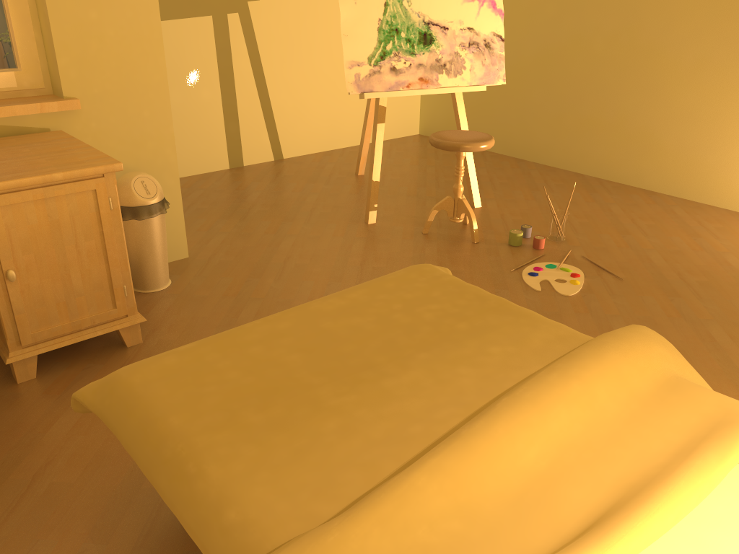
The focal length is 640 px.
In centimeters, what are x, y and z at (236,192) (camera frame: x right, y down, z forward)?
(-89, -56, 429)

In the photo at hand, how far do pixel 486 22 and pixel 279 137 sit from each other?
6.36ft

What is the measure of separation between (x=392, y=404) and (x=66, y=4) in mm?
2176

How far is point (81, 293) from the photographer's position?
2283 mm

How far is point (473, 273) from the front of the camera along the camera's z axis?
3141mm

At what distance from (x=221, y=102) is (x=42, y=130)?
2.10m

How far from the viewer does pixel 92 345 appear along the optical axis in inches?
97.7

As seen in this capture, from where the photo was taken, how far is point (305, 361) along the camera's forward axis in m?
1.61

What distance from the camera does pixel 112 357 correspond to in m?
2.41

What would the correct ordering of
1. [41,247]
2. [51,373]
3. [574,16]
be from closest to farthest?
[41,247] < [51,373] < [574,16]

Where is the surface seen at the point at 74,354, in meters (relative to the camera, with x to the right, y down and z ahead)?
(-1.12, 0.29, 2.42)

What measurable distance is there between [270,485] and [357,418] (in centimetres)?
26

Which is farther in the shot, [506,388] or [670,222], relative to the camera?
[670,222]

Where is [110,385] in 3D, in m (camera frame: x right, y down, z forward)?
(-0.62, 0.26, 1.54)

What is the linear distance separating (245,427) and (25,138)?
5.91 feet

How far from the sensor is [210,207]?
4.01 m

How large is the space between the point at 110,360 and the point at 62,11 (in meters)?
1.41

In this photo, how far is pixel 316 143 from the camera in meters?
5.29

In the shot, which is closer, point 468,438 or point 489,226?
point 468,438

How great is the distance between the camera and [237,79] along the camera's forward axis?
466 cm

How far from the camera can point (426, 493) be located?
1.13 metres

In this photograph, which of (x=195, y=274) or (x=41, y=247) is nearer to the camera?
(x=41, y=247)

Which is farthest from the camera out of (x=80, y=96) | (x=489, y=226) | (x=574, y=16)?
(x=574, y=16)
